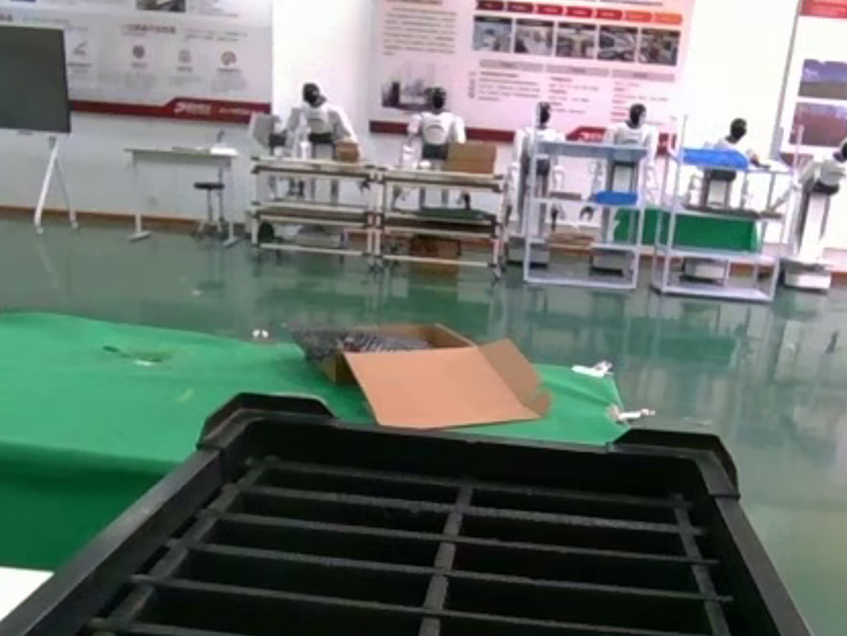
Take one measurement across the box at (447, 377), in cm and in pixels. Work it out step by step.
Physical span: about 31.5 cm
Edges: (330, 377), (537, 377)
Apparent span = 537 - 330 = 207 px
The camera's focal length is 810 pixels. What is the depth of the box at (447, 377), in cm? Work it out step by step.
Distance = focal length * physical span / apparent span = 810 * 31.5 / 207 = 123.3 cm
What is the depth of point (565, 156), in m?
6.523
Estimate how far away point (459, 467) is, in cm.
54.1
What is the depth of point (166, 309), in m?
4.710
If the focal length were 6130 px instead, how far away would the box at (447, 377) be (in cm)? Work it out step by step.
Distance = focal length * physical span / apparent span = 6130 * 31.5 / 207 = 932.8 cm
